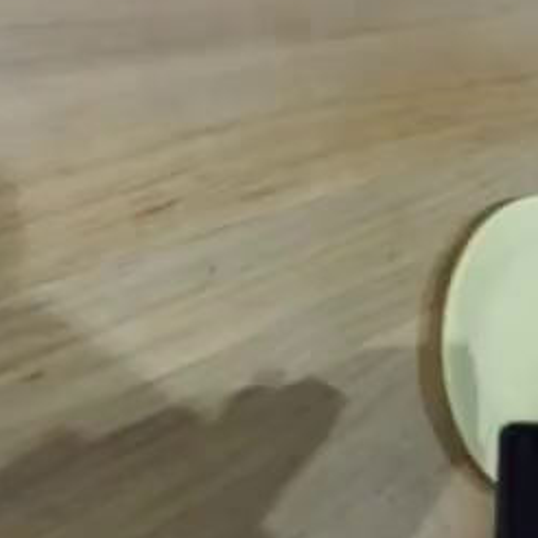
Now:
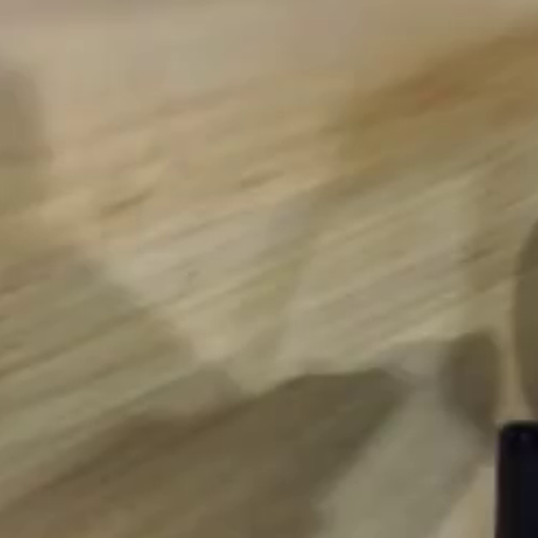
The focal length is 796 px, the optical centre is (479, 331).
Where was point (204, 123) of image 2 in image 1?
[220, 144]
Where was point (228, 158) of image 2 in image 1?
[240, 173]
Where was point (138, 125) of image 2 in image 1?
[166, 145]
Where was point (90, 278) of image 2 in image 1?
[126, 271]
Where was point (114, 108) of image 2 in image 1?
[146, 130]
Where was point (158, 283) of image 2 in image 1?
[182, 276]
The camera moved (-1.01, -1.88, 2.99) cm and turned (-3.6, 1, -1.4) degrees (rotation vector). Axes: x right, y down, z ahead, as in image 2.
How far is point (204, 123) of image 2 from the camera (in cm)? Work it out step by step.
Same point in image 1: (220, 144)
Lens distortion: small
Corrected for the turn = (220, 144) rotated by (3.6, -1, 1.4) degrees = (205, 82)
Disparity in y = 82 - 123 = -41 px
Pixels from centre = 82 - 331 = -249 px
Depth = (focal length · move down - pixels from centre · move ahead) / disparity = (796 · (-1.88) - (-249) · 2.99) / (-41) = (-1496.48 - (-744.51)) / (-41) = -751.97 / (-41) = 18.3 cm
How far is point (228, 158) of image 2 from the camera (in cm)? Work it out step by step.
Same point in image 1: (240, 173)
Lens distortion: small
Corrected for the turn = (240, 173) rotated by (3.6, -1, 1.4) degrees = (226, 113)
Disparity in y = 113 - 158 = -45 px
Pixels from centre = 113 - 331 = -218 px
Depth = (focal length · move down - pixels from centre · move ahead) / disparity = (796 · (-1.88) - (-218) · 2.99) / (-45) = (-1496.48 - (-651.82)) / (-45) = -844.66 / (-45) = 18.8 cm
